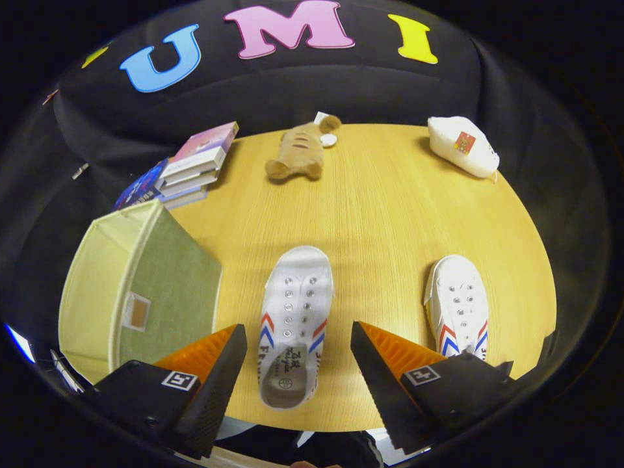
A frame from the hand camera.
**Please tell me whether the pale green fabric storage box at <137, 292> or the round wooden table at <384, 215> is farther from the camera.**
the round wooden table

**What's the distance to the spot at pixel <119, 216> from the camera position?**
approx. 218 mm

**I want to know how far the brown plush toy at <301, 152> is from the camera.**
approx. 412 mm

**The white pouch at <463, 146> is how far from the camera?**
approx. 318 mm

